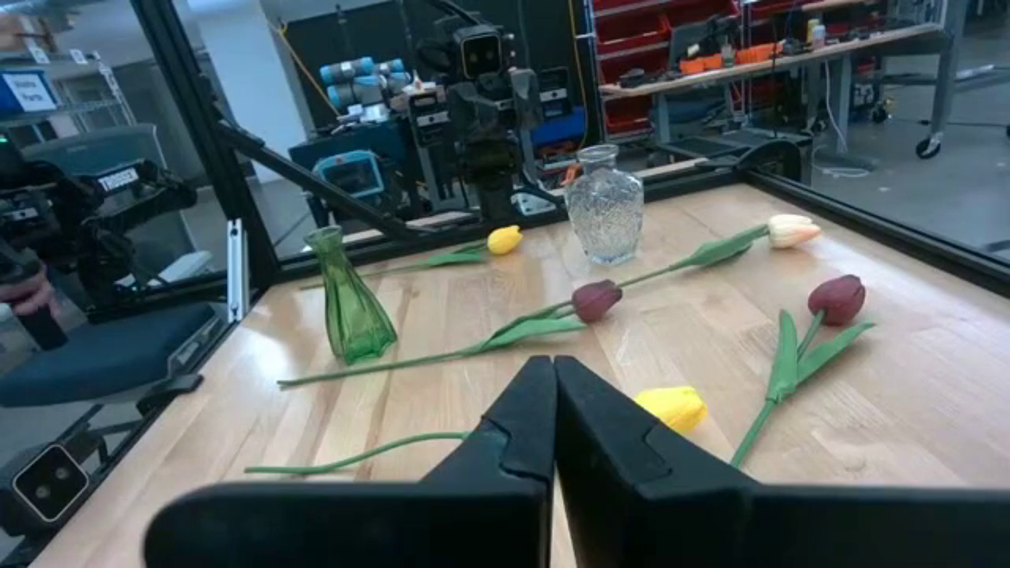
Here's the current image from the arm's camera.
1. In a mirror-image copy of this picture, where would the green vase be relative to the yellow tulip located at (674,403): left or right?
right
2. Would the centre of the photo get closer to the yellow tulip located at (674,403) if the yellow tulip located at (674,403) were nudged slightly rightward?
no
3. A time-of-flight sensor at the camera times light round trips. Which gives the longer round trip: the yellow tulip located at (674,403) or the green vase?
the green vase
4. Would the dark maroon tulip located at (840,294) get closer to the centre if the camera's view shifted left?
no
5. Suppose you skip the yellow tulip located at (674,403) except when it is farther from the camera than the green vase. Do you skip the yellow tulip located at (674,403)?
yes
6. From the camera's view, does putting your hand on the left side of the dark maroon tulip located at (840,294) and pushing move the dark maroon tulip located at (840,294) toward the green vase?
no
